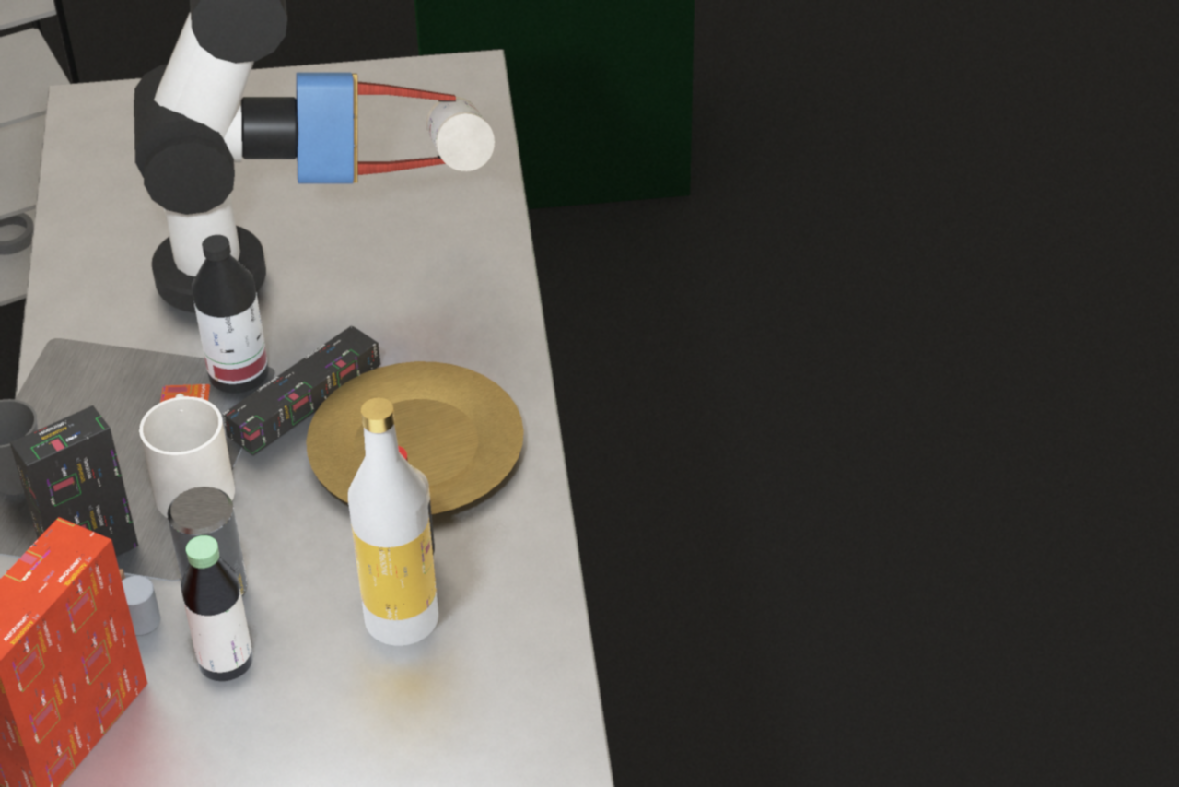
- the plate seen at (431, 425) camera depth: 2.42 m
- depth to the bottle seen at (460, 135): 2.42 m
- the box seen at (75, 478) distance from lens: 2.18 m
